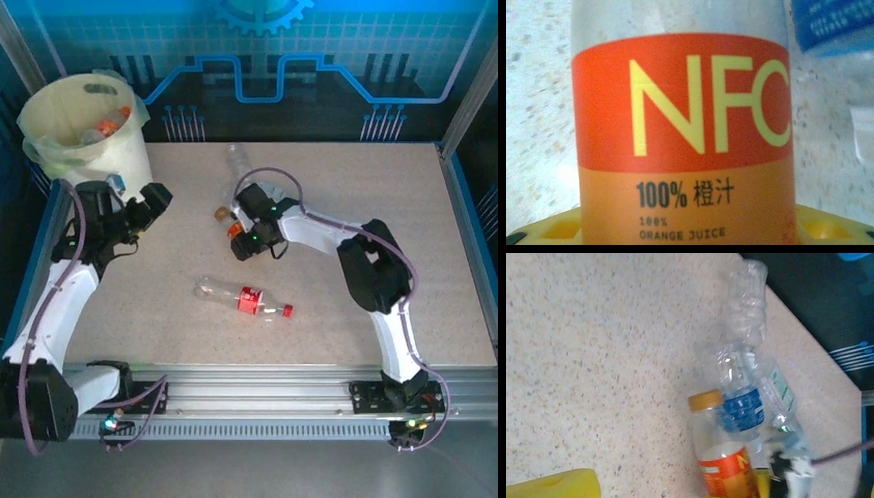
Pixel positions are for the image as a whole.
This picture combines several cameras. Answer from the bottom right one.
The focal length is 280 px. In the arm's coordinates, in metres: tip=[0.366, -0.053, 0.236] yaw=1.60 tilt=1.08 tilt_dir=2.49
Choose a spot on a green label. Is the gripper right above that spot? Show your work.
Green label: pixel (780, 390)
Where the gripper would land: (538, 470)
Offset right in the picture ~ 0.281 m
Offset up in the picture ~ 0.114 m
Picture right, in the arm's axes = (cos(yaw), sin(yaw)) = (cos(1.60), sin(1.60)) = (-0.029, 1.000)
Picture up, in the arm's axes = (-sin(yaw), cos(yaw)) = (-1.000, -0.029)
Move = offset right * picture right + offset up * picture up = 0.281 * (-0.029, 1.000) + 0.114 * (-1.000, -0.029) = (-0.122, 0.278) m
Target = tip + move = (0.366, -0.053) + (-0.122, 0.278) = (0.244, 0.225) m
Distance to move = sqrt((-0.122)**2 + 0.278**2) = 0.304 m
Lined up (within 0.02 m)? 0.304 >= 0.02, so no
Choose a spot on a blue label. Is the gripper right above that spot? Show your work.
Blue label: pixel (742, 408)
Where the gripper would land: (538, 470)
Offset right in the picture ~ 0.196 m
Offset up in the picture ~ 0.075 m
Picture right, in the arm's axes = (cos(yaw), sin(yaw)) = (cos(1.60), sin(1.60)) = (-0.029, 1.000)
Picture up, in the arm's axes = (-sin(yaw), cos(yaw)) = (-1.000, -0.029)
Move = offset right * picture right + offset up * picture up = 0.196 * (-0.029, 1.000) + 0.075 * (-1.000, -0.029) = (-0.081, 0.194) m
Target = tip + move = (0.366, -0.053) + (-0.081, 0.194) = (0.285, 0.141) m
Distance to move = sqrt((-0.081)**2 + 0.194**2) = 0.210 m
Lined up (within 0.02 m)? 0.210 >= 0.02, so no
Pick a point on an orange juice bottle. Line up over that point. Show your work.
Orange juice bottle: pixel (723, 465)
Where the gripper would land: (538, 470)
Offset right in the picture ~ 0.154 m
Offset up in the picture ~ 0.004 m
Picture right, in the arm's axes = (cos(yaw), sin(yaw)) = (cos(1.60), sin(1.60)) = (-0.029, 1.000)
Picture up, in the arm's axes = (-sin(yaw), cos(yaw)) = (-1.000, -0.029)
Move = offset right * picture right + offset up * picture up = 0.154 * (-0.029, 1.000) + 0.004 * (-1.000, -0.029) = (-0.008, 0.154) m
Target = tip + move = (0.366, -0.053) + (-0.008, 0.154) = (0.358, 0.101) m
Distance to move = sqrt((-0.008)**2 + 0.154**2) = 0.154 m
Lined up to begin with (within 0.02 m)? 0.154 >= 0.02, so no
